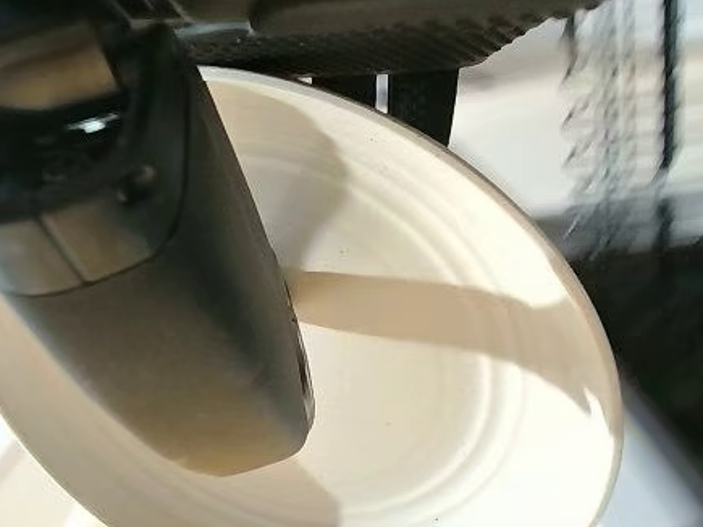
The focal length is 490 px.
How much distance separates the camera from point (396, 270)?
0.469 feet

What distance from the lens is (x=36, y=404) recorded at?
0.165 metres

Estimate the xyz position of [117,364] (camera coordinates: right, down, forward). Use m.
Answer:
(-0.035, 0.015, 0.070)

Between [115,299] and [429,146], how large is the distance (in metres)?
0.072

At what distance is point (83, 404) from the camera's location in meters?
0.171

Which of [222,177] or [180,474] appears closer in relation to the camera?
[222,177]

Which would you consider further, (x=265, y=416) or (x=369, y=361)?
(x=369, y=361)

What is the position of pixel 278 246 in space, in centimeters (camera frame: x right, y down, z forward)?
(-2.2, -0.5, 14.6)

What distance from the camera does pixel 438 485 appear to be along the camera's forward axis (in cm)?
16.6

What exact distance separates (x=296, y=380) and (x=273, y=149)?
0.190ft

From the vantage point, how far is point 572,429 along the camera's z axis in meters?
0.136

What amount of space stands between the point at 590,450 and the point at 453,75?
3.93 inches

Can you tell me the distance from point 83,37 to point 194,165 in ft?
0.058

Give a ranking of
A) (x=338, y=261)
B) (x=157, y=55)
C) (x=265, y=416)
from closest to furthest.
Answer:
(x=157, y=55), (x=265, y=416), (x=338, y=261)

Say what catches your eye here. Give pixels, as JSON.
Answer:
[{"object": "plate", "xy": [430, 421]}]

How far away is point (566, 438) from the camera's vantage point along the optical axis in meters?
0.137

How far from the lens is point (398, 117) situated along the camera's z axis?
113mm

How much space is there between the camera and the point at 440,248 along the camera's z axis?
0.441 feet
